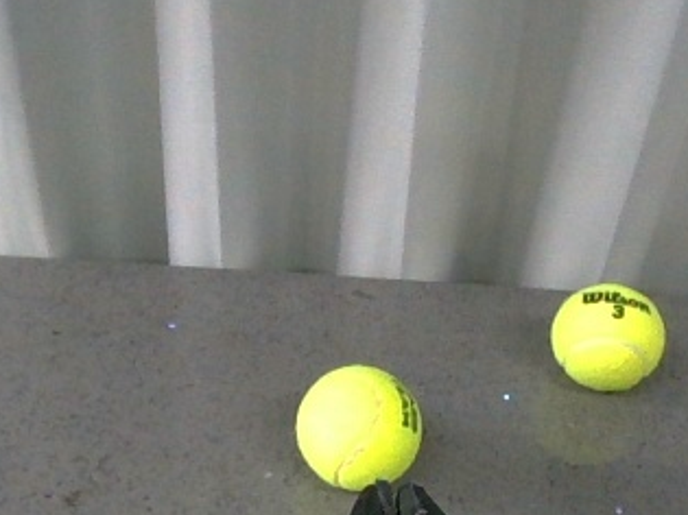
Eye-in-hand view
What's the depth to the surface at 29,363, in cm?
54.4 cm.
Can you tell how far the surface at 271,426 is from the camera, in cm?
50.9 cm.
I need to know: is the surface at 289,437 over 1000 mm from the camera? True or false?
False.
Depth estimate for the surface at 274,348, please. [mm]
582 mm.
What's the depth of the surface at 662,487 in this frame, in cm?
49.4 cm.
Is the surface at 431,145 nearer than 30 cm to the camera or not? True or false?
False.
